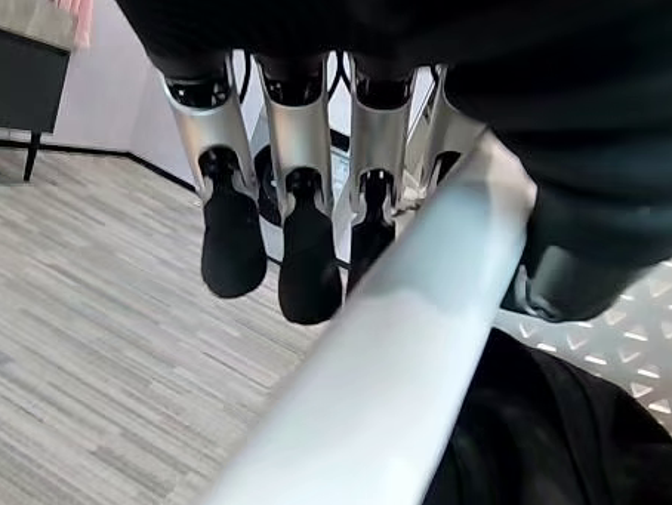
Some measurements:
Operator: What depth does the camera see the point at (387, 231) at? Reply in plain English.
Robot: From where the picture was taken, the point at (387, 231) is about 127 millimeters away.
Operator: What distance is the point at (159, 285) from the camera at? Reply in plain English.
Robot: As far as I can tell, the point at (159, 285) is 1536 millimeters from the camera.
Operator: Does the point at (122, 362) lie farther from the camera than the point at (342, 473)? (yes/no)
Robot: Yes
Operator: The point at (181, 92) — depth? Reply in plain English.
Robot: The camera sees the point at (181, 92) at a depth of 109 millimeters.
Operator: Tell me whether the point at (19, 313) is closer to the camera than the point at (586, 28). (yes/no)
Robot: No
